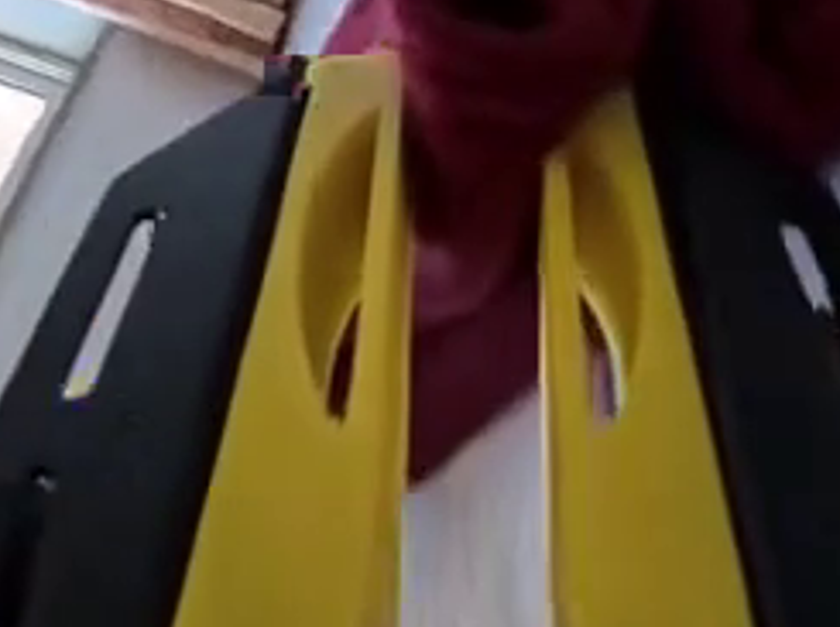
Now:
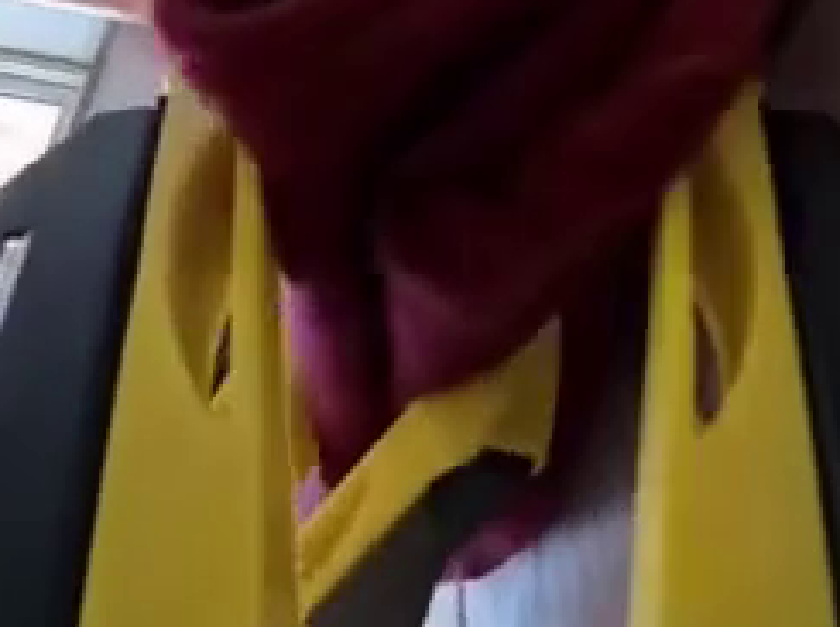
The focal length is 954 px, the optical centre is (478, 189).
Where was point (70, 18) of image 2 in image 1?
[68, 13]
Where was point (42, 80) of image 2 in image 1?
[29, 70]
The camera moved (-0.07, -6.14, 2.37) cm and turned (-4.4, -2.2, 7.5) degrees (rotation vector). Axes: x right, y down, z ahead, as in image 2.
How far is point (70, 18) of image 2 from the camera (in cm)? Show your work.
Match in image 1: (68, 13)
Lens distortion: too large to triangulate
Depth by eye ~ 224.1 cm
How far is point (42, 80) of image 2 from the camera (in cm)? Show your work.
Match in image 1: (29, 70)
Lens distortion: too large to triangulate
Depth by eye ~ 227.9 cm
